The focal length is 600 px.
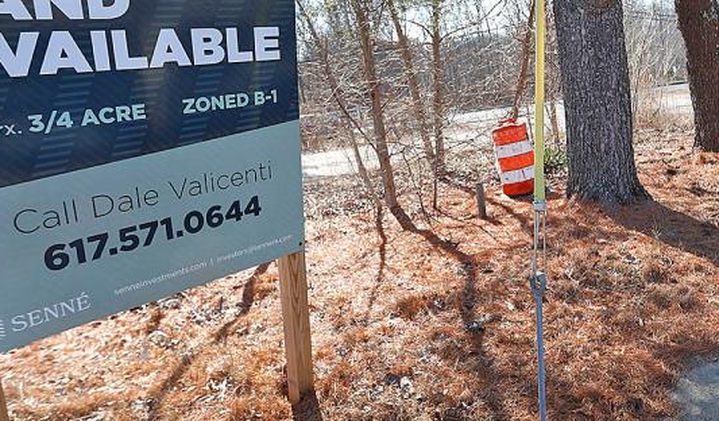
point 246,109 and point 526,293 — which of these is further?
point 526,293

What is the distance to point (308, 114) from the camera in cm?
704

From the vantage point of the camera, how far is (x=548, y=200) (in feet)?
21.2

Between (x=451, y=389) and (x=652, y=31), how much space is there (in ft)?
46.3

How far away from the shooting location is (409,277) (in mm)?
4785

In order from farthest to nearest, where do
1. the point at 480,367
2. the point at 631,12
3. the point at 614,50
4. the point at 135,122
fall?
the point at 631,12, the point at 614,50, the point at 480,367, the point at 135,122

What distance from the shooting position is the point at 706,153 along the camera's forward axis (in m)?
7.59

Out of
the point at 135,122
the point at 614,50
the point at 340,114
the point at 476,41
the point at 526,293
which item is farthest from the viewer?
the point at 476,41

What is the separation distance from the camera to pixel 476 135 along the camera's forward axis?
9.79 m

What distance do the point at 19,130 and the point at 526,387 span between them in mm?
2435

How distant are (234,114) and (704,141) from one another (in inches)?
282

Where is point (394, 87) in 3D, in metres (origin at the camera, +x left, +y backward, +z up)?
(-0.43, -6.94, 1.40)

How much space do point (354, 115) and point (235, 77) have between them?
391 cm

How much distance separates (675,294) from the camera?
3737 millimetres

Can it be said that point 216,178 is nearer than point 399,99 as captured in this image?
Yes

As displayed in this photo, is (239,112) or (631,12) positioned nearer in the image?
(239,112)

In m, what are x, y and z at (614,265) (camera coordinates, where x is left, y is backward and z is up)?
(-1.90, -4.26, -0.41)

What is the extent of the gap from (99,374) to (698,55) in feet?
24.8

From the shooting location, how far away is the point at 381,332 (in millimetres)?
3852

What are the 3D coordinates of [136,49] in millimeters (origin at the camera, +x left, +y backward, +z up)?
(834, -2533, 619)

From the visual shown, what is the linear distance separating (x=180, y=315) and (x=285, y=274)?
6.67 ft

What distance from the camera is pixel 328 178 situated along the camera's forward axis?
11.5m

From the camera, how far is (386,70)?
6.88 m
